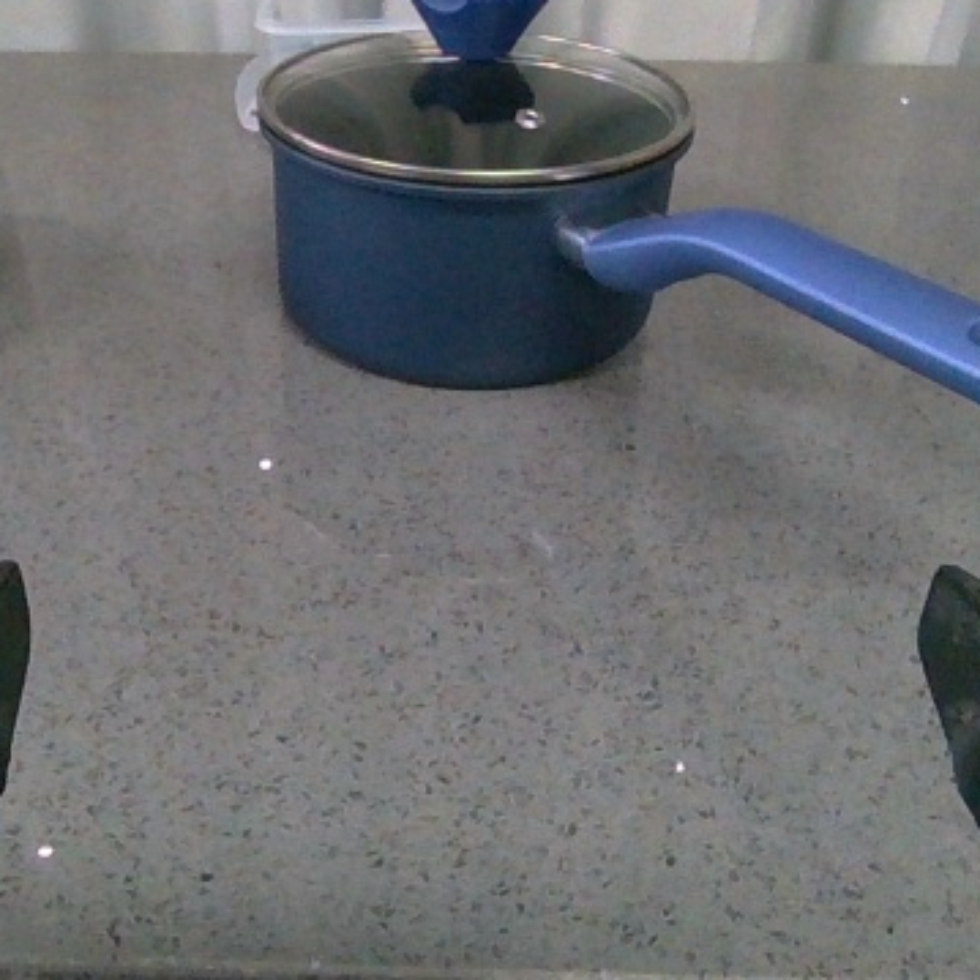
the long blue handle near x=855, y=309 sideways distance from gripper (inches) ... right: 4.6
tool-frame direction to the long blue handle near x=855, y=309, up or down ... down
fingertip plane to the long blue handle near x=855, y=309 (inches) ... 6.7
